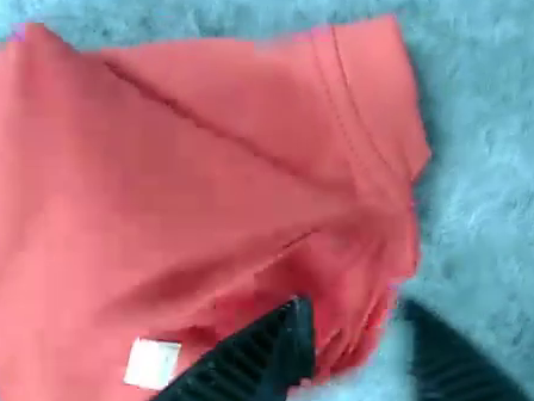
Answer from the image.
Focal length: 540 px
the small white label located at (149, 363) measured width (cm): 1.6
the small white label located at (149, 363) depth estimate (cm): 17.2
